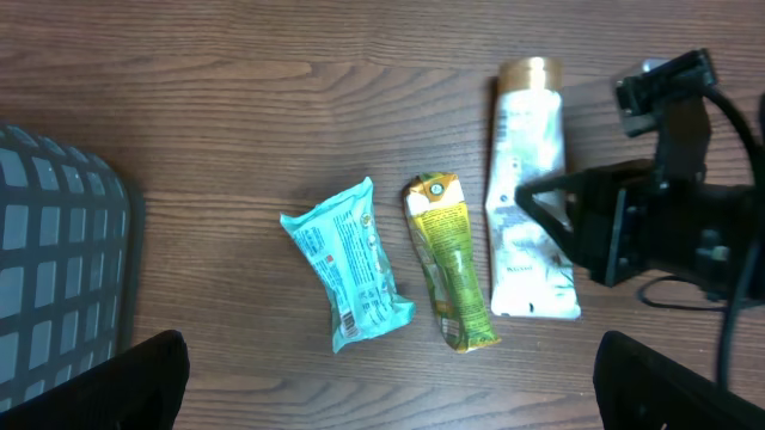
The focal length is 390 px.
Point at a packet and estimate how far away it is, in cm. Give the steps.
Position in the image: (332, 233)
Edge pixels: (325, 201), (380, 334)
Size in pixels = sqrt((380 - 325)**2 + (334 - 201)**2) = 144 px
Actual size ~ 11.8 cm
Distance = focal length * actual size / size in pixels = 390 * 11.8 / 144 = 32.0 cm
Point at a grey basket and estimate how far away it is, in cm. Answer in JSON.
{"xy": [69, 228], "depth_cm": 24.2}
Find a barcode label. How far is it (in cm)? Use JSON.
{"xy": [349, 329], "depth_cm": 31.8}
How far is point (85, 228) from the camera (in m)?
0.256
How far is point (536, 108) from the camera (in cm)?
29.9
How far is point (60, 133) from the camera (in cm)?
35.0
